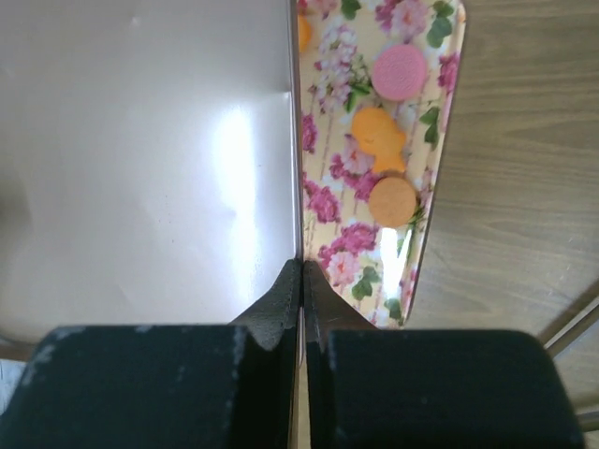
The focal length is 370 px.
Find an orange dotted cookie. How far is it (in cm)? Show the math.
Position in the image: (391, 203)
Opposite edges: (375, 220), (410, 185)
Span in the image = √((410 − 375)² + (220 − 185)²) = 49 px
Actual span ≈ 4.2 cm
Distance from the camera = focal length × actual span / span in the image = 370 × 4.2 / 49 = 31.7 cm
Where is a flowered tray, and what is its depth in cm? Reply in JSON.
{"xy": [371, 262], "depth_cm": 34.2}
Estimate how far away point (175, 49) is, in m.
0.141
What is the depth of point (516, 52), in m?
0.272
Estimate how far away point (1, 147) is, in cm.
17.4
